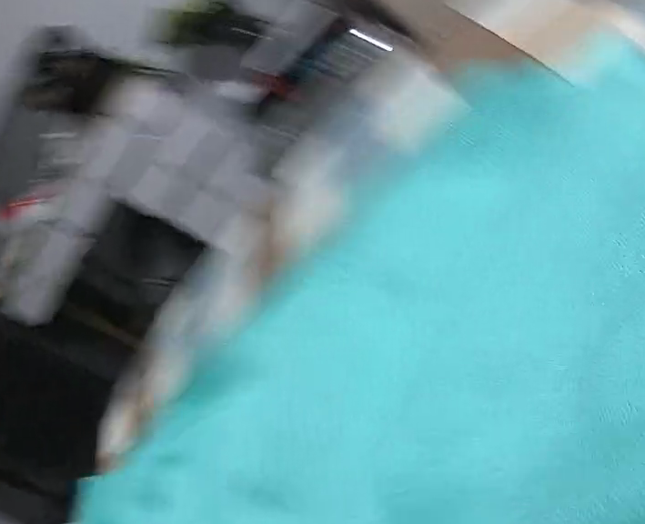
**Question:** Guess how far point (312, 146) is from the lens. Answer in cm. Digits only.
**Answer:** 61.2

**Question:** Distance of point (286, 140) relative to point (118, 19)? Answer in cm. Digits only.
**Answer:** 88.6

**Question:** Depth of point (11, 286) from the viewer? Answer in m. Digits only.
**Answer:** 1.614

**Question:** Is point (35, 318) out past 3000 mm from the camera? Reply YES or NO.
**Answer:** NO.

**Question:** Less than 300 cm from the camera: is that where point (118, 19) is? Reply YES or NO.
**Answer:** YES.

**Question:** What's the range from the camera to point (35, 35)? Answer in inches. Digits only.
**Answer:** 63.9

